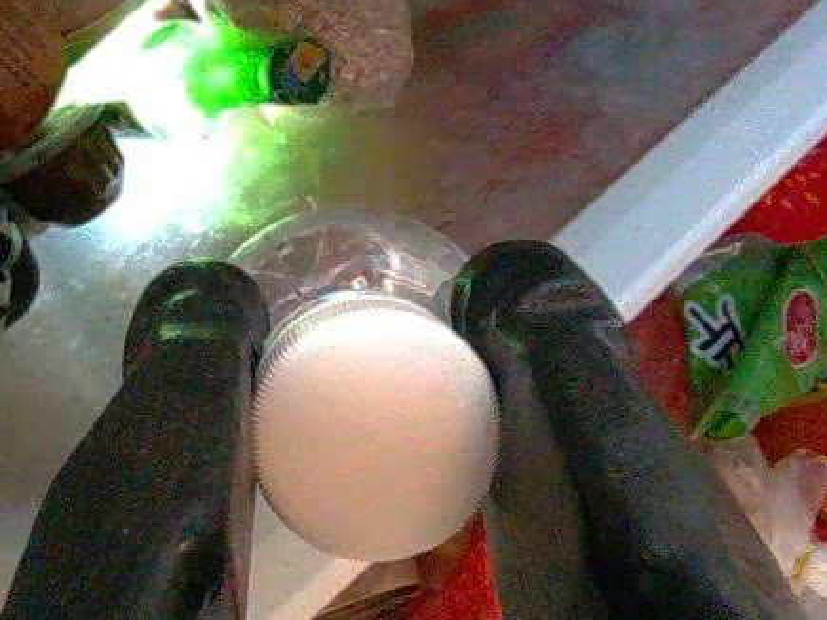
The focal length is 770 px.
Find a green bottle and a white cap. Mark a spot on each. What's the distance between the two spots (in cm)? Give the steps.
Green bottle: at (248, 69), depth ≈ 32.8 cm
White cap: at (373, 421), depth ≈ 8.4 cm
Offset across the image ≈ 10.8 cm
Depth offset = 32.8 - 8.4 = 24.4 cm
Distance = √(offset across the image² + depth offset²) = √(10.8² + 24.4²) = 26.7 cm
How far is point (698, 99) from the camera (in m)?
0.239
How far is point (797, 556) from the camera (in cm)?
30.0
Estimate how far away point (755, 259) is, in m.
0.292
